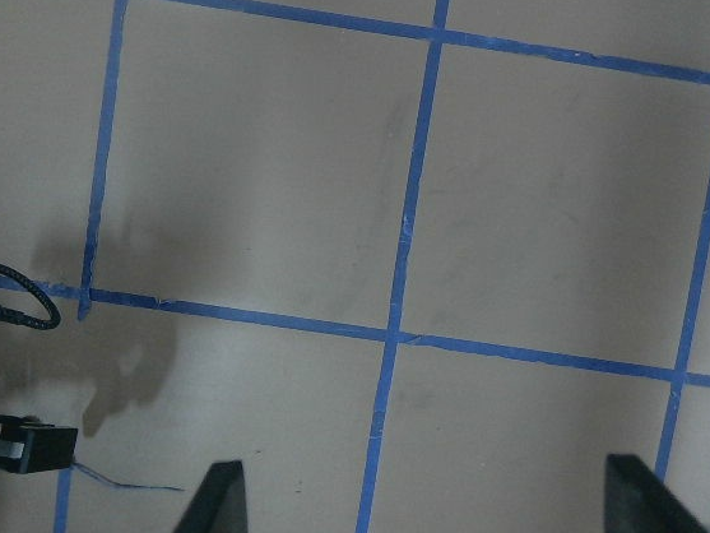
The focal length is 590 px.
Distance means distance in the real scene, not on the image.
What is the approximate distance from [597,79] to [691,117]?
82mm

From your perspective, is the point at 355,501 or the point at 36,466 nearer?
the point at 36,466

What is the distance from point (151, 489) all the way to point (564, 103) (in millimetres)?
455

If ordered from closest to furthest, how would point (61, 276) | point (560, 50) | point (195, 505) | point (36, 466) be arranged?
1. point (195, 505)
2. point (36, 466)
3. point (560, 50)
4. point (61, 276)

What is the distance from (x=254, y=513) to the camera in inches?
19.48

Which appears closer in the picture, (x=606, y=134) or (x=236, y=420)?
(x=606, y=134)

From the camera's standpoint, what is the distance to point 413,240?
46.6 cm

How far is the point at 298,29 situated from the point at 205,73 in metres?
0.079

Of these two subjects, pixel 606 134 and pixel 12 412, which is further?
pixel 12 412

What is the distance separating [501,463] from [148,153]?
377 millimetres

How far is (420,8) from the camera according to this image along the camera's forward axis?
1.465ft

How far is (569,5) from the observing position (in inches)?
17.44

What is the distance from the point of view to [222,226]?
469mm

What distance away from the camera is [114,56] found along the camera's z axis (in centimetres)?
45.7

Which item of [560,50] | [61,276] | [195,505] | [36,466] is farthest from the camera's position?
[61,276]

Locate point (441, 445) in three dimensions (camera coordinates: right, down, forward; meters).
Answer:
(0.071, 0.147, 0.484)

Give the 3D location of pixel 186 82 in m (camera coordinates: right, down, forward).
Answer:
(-0.130, -0.142, 0.457)

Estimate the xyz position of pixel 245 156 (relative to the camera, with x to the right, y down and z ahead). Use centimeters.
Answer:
(-8.5, -8.6, 46.2)

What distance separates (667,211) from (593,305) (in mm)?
95

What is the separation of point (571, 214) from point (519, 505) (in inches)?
9.62

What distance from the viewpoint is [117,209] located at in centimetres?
47.0

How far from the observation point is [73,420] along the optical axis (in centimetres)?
49.0

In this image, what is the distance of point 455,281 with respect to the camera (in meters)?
0.469
